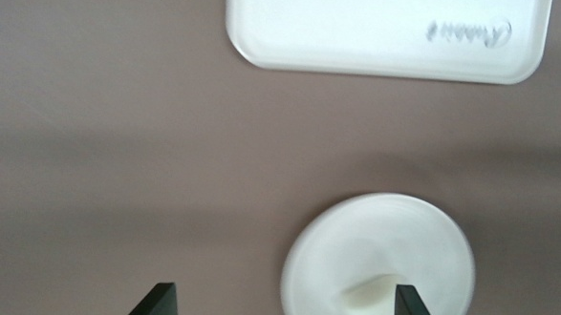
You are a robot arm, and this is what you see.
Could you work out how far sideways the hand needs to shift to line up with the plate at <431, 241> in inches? right 5.6 in
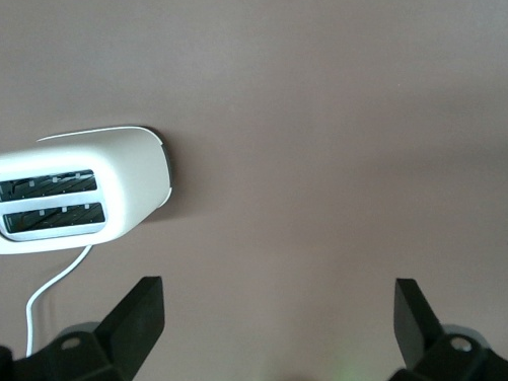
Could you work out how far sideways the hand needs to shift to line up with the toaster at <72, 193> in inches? left 11.1 in
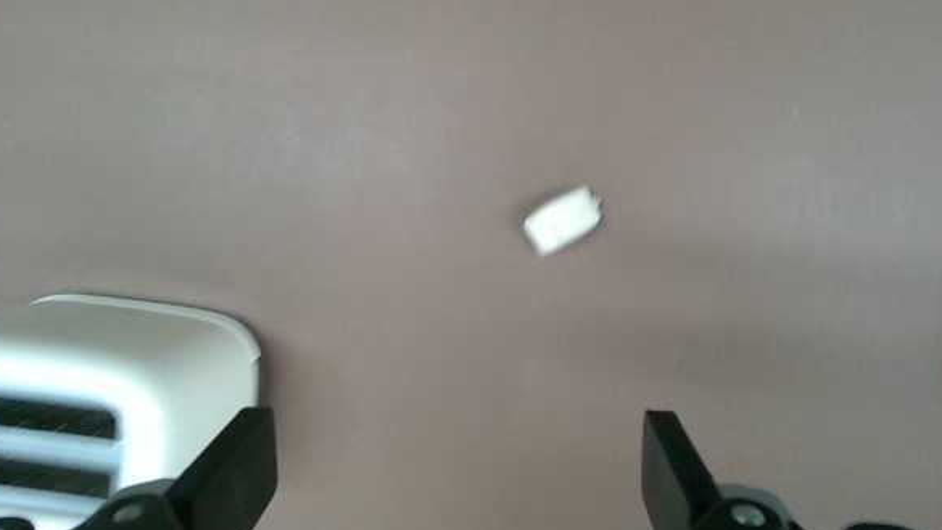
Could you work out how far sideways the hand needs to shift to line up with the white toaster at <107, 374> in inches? left 10.0 in
